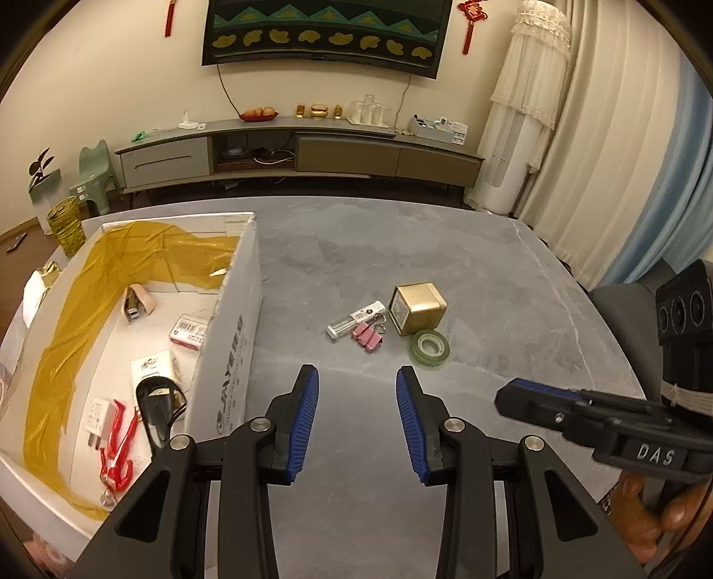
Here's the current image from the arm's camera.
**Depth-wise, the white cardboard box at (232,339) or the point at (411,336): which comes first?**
The white cardboard box at (232,339)

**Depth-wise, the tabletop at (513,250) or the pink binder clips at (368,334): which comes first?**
The pink binder clips

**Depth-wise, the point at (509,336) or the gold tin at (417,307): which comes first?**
The gold tin at (417,307)

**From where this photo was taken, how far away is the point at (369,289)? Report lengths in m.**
0.385 m

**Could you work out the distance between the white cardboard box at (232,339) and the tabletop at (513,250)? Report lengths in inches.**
23.4 in

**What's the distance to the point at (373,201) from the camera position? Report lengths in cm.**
58.8 cm

